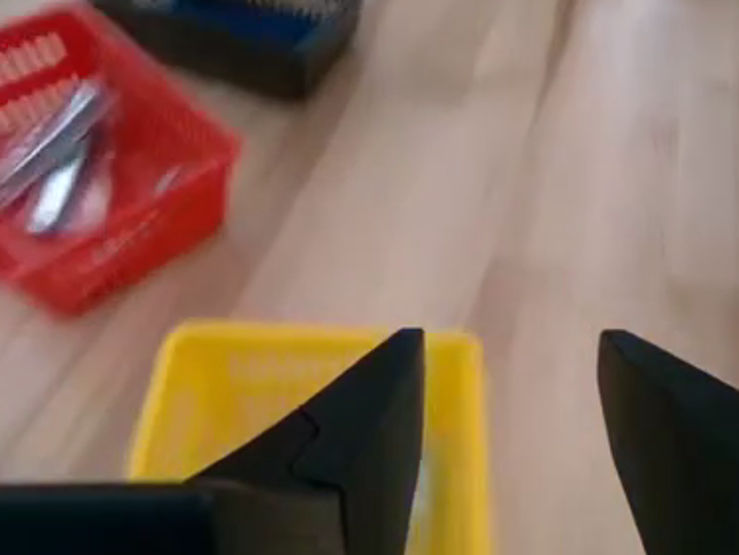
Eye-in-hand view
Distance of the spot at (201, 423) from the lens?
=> 10 inches.
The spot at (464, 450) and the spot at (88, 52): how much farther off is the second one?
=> 5 inches.
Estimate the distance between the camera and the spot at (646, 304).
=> 12 inches.
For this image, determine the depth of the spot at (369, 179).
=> 14 inches.
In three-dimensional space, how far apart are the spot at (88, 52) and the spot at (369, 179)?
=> 7 inches.
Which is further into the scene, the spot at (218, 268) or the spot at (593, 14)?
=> The spot at (593, 14).
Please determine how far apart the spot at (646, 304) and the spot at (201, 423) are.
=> 9 inches.
